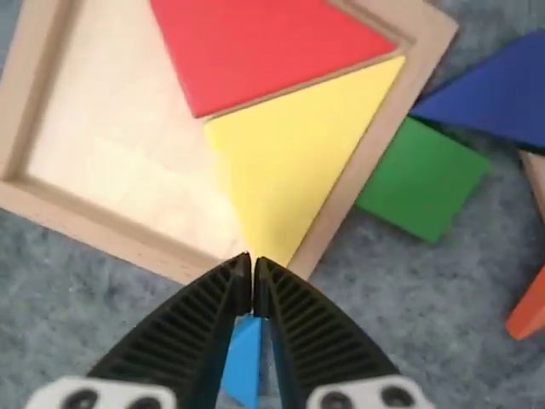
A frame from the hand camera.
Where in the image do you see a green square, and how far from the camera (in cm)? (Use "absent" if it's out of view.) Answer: (421, 180), 13.7 cm
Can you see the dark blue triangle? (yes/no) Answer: Yes
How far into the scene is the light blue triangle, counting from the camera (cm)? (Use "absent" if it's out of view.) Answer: 16.0 cm
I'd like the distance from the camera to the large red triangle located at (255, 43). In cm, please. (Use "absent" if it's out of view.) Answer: 12.1 cm
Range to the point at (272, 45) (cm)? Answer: 12.2 cm
